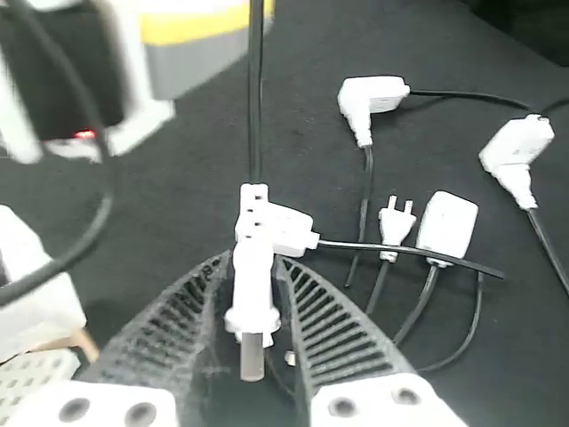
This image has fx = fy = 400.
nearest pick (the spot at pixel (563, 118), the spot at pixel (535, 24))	spot at pixel (563, 118)
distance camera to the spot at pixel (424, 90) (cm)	38.0
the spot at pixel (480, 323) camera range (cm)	27.4
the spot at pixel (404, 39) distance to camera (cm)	41.5
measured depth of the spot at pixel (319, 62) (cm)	39.2
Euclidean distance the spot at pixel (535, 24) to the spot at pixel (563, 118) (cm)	13.7
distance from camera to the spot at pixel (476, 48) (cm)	41.4
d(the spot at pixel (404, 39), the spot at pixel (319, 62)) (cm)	9.8
